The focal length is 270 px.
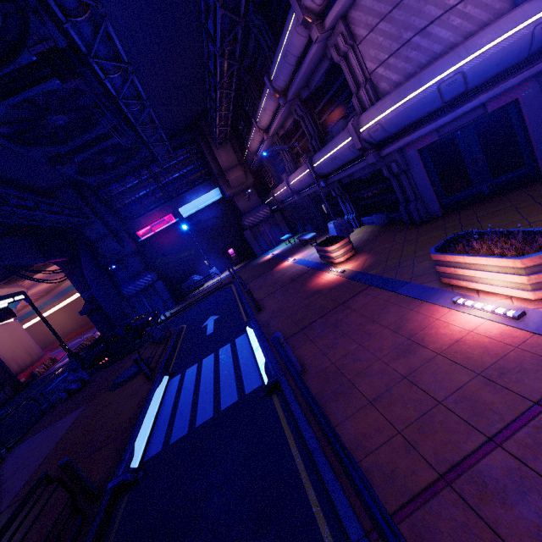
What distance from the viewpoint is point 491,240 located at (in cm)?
523

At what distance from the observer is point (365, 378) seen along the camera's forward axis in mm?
4824

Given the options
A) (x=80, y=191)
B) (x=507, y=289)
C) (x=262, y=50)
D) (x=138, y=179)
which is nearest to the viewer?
(x=507, y=289)

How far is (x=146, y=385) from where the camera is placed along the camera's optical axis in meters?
10.2

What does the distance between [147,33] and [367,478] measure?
17100 mm

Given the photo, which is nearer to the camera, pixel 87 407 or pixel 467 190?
pixel 467 190

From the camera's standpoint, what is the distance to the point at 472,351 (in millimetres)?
4195

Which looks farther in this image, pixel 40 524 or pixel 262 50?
pixel 262 50

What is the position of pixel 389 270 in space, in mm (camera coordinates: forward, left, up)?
(8344, -3637, 13)

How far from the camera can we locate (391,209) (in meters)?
12.8

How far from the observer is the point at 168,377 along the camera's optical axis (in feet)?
33.6

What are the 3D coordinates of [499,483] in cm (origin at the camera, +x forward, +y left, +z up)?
(267, -225, -210)

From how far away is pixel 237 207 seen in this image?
26938 millimetres

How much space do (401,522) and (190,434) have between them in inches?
197

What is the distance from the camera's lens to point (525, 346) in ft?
12.5

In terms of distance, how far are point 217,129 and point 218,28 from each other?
953 cm

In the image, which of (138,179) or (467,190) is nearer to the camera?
(467,190)

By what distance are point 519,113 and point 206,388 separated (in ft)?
41.3

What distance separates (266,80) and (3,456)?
2092 centimetres

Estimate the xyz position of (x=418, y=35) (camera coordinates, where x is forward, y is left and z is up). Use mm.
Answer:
(8039, -4384, 6996)

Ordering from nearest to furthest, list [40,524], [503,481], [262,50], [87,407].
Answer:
[503,481], [40,524], [87,407], [262,50]

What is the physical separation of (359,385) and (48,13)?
13.4m

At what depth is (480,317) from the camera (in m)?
4.71
